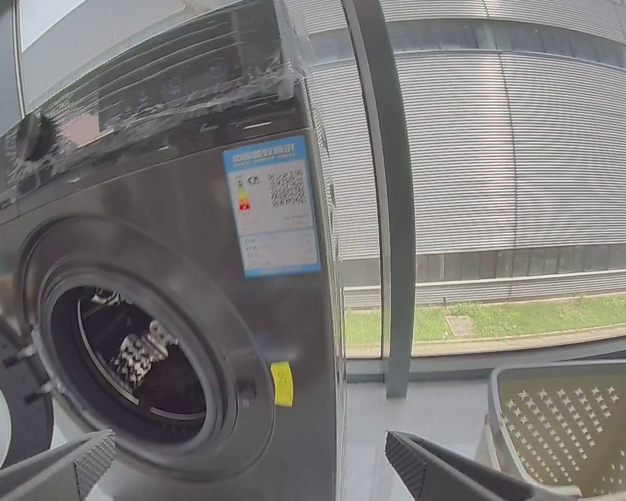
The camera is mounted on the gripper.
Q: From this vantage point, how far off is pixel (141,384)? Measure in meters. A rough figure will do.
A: That's 0.45 meters.
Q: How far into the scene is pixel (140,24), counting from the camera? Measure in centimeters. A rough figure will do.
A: 79 centimeters or so.
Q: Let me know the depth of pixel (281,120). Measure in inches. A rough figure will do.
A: It's 9 inches away.
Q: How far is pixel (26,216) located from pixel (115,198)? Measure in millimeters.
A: 169 millimeters
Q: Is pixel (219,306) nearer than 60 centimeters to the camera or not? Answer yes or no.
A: Yes
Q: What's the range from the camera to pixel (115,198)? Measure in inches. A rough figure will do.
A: 10 inches from the camera.
